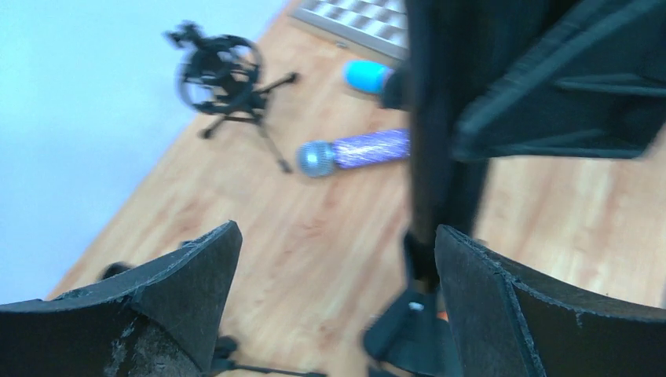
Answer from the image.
camera-to-point at (396,82) distance: 12.8cm
nearer item, the point at (225,108) vs the point at (60,91): the point at (225,108)
closer one (the point at (163,19), the point at (604,148)): the point at (604,148)
